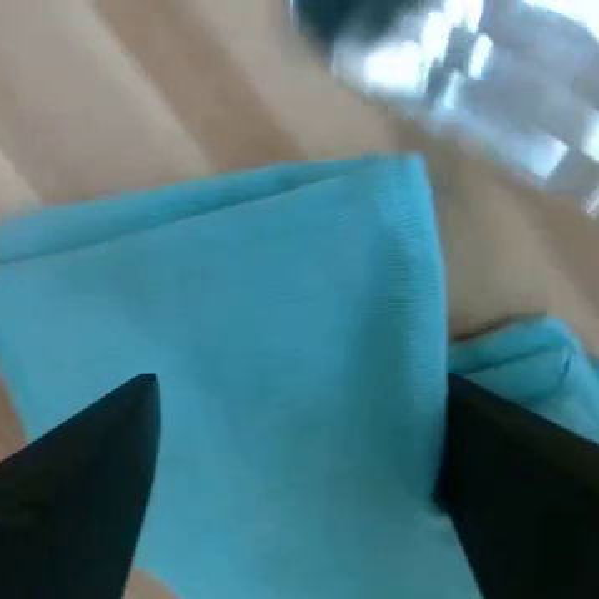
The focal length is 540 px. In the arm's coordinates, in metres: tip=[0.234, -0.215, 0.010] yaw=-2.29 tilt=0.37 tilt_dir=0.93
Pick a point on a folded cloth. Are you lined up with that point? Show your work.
Folded cloth: pixel (245, 348)
Spot straight below the gripper: (291, 382)
Gap right in the picture ≈ -0.010 m
Gap up in the picture ≈ 0.006 m
Picture right, in the arm's axes = (cos(yaw), sin(yaw)) = (cos(-2.29), sin(-2.29)) = (-0.659, -0.752)
Picture up, in the arm's axes = (-sin(yaw), cos(yaw)) = (0.752, -0.659)
Move = gap right × picture right + gap up × picture up = -0.010 × (-0.659, -0.752) + 0.006 × (0.752, -0.659) = (0.011, 0.004) m
New position = tip + move = (0.234, -0.215) + (0.011, 0.004) = (0.245, -0.211) m
Length of the move = √(0.011² + 0.004²) = 0.012 m
Lined up (within 0.02 m)? 0.012 < 0.02, so yes
